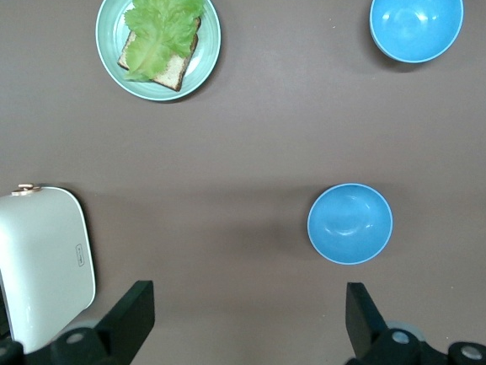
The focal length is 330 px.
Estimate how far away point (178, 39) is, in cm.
49.6
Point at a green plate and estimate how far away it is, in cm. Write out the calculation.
Pixel: (111, 28)
Edges: (96, 35), (220, 35)
Size in pixels = 220 - 96 = 124 px
True size ~ 19.8 cm
Depth = focal length * true size / size in pixels = 330 * 19.8 / 124 = 52.7 cm
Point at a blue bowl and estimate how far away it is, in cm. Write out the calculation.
Pixel: (416, 17)
Edges: (370, 14), (463, 14)
Size in pixels = 463 - 370 = 93 px
True size ~ 13.2 cm
Depth = focal length * true size / size in pixels = 330 * 13.2 / 93 = 46.8 cm
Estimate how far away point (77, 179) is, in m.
0.569
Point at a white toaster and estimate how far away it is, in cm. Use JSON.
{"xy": [47, 278], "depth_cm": 46.9}
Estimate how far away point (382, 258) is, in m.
0.573
